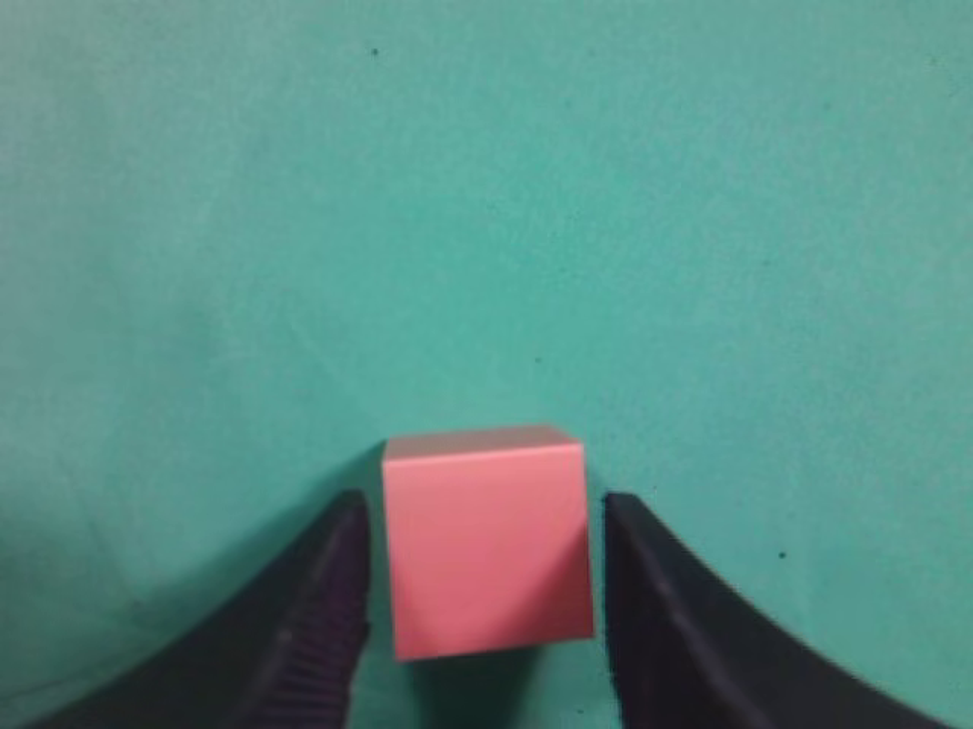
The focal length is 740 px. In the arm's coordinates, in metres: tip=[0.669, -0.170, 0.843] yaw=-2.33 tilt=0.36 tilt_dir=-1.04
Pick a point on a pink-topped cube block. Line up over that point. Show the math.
Pink-topped cube block: at (487, 539)
Where the gripper would land: (482, 493)
Error right in the picture ~ 0.001 m
Error up in the picture ~ -0.005 m
Picture right, in the arm's axes = (cos(yaw), sin(yaw)) = (cos(-2.33), sin(-2.33)) = (-0.688, -0.725)
Picture up, in the arm's axes = (-sin(yaw), cos(yaw)) = (0.725, -0.688)
Move = error right * picture right + error up * picture up = 0.001 * (-0.688, -0.725) + (-0.005) * (0.725, -0.688) = (-0.004, 0.003) m
Target = tip + move = (0.669, -0.170) + (-0.004, 0.003) = (0.665, -0.167) m
Length of the move = sqrt((-0.004)**2 + 0.003**2) = 0.005 m
Lined up before moving (within 0.02 m)? 0.005 < 0.02, so yes
